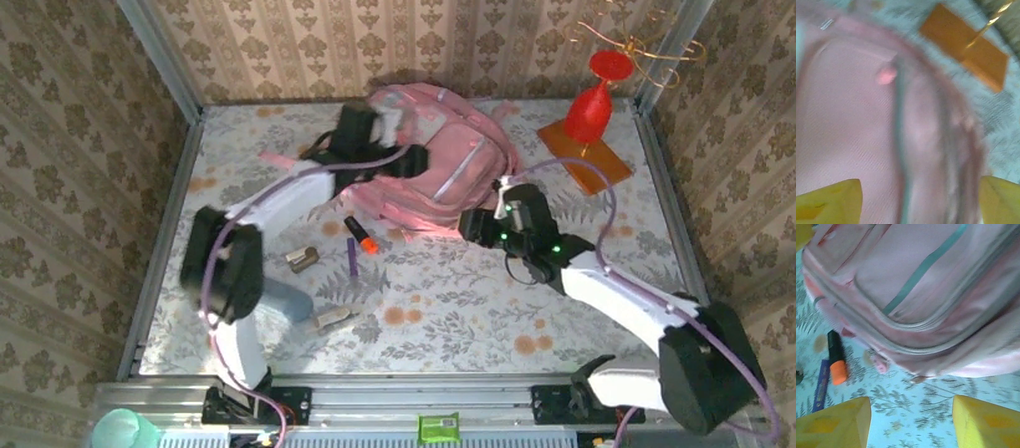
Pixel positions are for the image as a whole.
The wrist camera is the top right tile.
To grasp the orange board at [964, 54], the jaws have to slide right.
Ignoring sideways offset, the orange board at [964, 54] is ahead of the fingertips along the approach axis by 35.7 cm.
